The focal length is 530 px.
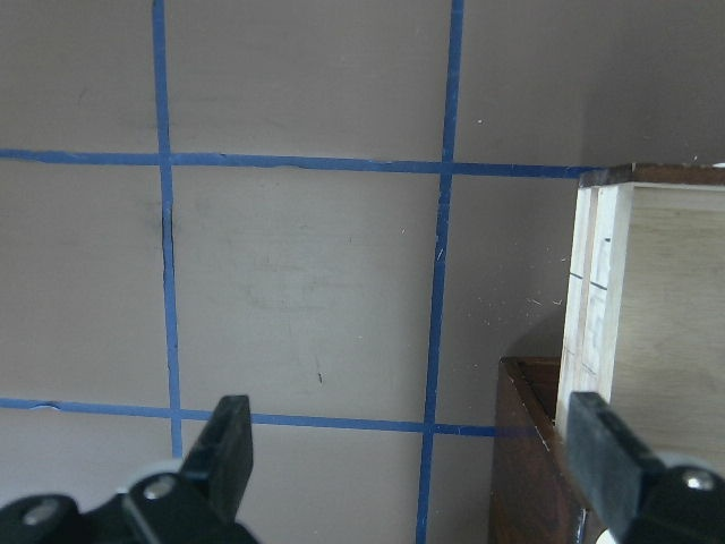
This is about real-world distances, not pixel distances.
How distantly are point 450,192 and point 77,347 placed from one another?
369mm

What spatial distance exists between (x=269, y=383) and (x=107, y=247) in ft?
0.619

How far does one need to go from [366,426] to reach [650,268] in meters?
0.282

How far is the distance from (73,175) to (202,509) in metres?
0.451

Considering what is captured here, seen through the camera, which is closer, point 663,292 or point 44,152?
point 663,292

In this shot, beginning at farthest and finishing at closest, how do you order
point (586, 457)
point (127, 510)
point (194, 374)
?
1. point (194, 374)
2. point (586, 457)
3. point (127, 510)

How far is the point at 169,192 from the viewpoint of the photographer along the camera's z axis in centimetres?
45.7

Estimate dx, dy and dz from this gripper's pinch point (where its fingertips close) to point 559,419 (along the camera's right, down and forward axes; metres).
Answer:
(0.113, 0.061, 0.192)

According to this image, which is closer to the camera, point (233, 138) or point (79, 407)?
point (233, 138)

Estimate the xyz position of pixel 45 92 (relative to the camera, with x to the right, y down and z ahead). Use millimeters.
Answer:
(-274, -150, 444)

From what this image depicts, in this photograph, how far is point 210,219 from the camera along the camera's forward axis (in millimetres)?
460

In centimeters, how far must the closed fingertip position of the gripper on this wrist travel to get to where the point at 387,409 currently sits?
34.0

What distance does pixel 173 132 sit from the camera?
44.6cm

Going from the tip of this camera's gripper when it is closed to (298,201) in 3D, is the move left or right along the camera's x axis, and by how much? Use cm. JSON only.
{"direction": "left", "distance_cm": 7.4}

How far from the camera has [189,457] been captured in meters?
0.112

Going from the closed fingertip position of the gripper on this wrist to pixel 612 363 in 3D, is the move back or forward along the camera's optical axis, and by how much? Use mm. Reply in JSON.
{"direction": "forward", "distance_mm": 133}

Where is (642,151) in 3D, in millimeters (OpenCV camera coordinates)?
(221, -97, 431)

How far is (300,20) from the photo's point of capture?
42.3 cm

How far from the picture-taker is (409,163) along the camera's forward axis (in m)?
0.442

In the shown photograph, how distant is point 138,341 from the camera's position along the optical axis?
19.16 inches

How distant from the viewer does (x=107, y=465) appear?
51.5cm

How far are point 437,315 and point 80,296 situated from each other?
32.3 centimetres

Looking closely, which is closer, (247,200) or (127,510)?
(127,510)

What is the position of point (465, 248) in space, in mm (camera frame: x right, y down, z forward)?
(80, -19, 454)

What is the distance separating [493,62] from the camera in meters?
0.423

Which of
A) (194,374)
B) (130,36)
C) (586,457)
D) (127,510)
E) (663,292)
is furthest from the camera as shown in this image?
(194,374)

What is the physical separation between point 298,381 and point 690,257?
1.075ft
